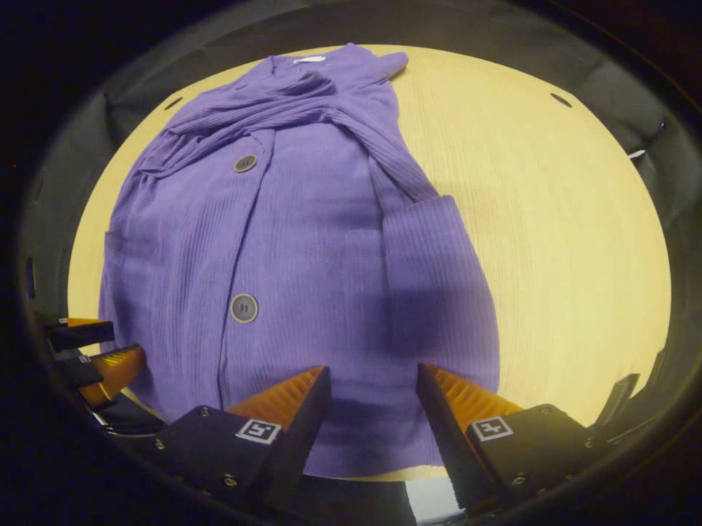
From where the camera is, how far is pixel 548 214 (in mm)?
140

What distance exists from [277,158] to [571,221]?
262mm

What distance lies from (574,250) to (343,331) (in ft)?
0.655

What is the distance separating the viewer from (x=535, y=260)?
0.131m

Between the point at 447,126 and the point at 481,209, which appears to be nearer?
the point at 481,209

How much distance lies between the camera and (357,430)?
0.113 m

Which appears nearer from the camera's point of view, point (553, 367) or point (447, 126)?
point (553, 367)

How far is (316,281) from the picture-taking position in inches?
5.44

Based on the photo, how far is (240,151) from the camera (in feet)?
0.558

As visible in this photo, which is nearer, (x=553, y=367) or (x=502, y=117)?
(x=553, y=367)

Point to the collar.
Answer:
[308,61]

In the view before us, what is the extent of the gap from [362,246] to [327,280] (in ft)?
0.102

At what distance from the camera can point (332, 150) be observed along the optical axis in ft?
0.536

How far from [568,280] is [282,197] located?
0.757ft

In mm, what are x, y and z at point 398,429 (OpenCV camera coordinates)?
(27, 119, 110)

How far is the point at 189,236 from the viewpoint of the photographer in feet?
0.485

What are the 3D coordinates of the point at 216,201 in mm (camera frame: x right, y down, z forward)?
(-105, -54, 155)

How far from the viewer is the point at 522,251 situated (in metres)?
0.134
